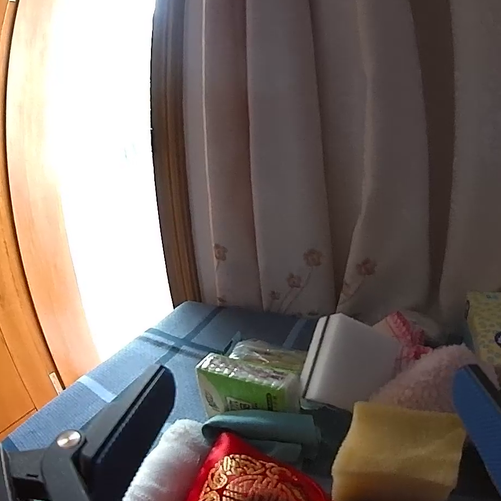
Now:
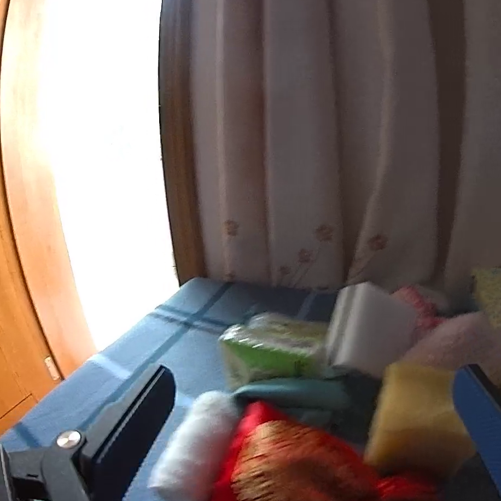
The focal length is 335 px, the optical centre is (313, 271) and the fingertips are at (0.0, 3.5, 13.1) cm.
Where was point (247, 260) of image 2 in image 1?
[238, 285]
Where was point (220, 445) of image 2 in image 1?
[187, 474]
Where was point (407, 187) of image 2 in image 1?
[395, 209]
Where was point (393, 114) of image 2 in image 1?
[377, 131]
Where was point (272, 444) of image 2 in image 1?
[235, 478]
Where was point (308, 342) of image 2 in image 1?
[283, 374]
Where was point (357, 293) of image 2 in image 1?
[331, 324]
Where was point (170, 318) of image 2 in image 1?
[159, 342]
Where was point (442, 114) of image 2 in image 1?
[431, 130]
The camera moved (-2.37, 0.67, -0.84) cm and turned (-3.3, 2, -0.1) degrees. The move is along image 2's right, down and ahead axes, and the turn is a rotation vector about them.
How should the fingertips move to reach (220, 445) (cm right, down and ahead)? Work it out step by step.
In image 1: (187, 474)
Lens distortion: too large to triangulate
Depth ≈ 16.2 cm
Right of the camera ≈ -5.1 cm
Down from the camera ≈ 9.6 cm
From the fingertips = (right, down, depth) - fingertips = (-5.1, 9.6, 16.2) - (0.0, 3.5, 13.1) = (-5.1, 6.1, 3.1) cm
If I closed now, would that point be between the fingertips? no
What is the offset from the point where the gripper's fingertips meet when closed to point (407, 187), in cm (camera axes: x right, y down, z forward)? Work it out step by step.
In image 1: (395, 209)
Lens distortion: too large to triangulate
Depth ≈ 29.3 cm
Right of the camera ≈ 8.6 cm
Down from the camera ≈ -7.8 cm
From the fingertips = (right, down, depth) - fingertips = (8.6, -7.8, 29.3) - (0.0, 3.5, 13.1) = (8.6, -11.3, 16.2) cm
If I closed now, would that point be between the fingertips? no
